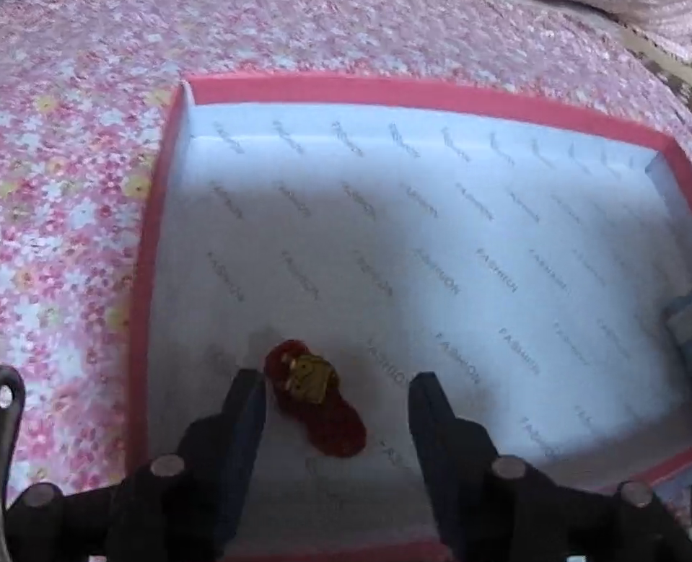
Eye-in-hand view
Between the surface at (210, 266) and the shallow pink-rimmed box at (424, 89), how much farther out is the latter? [centimeters] Digits only.
2.9
Please report how much more distance separates the camera from the surface at (80, 39) than from the surface at (552, 439). [centimeters] Digits only.
9.7
Please identify which of the surface at (410, 1) and the surface at (672, 183) is nearest the camera.
surface at (672, 183)
Find the real distance, not the image one, between the surface at (210, 266) and the shallow pink-rimmed box at (424, 89). [centimeters] Digits only.
12.1
I need the actual distance from the surface at (672, 183) to the surface at (130, 214), not the on-screen one. [centimeters] Digits only.
29.6
Can you tell how far the surface at (346, 374) is from the camera? [centimeters] Digits only.
14.4
how far away is the surface at (130, 214) from the camera in this shot
[centimeters] Digits only.
16.2
